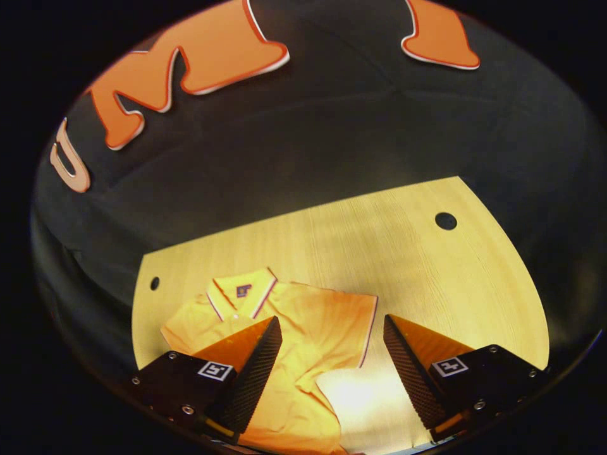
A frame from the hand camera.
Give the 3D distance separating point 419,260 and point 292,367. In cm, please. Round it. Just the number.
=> 32
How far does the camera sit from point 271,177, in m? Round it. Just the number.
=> 0.40
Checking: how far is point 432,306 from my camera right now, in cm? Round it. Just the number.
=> 27
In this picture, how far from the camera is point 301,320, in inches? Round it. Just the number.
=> 13
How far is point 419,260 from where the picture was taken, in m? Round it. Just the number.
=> 0.33
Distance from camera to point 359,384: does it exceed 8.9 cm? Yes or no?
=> yes
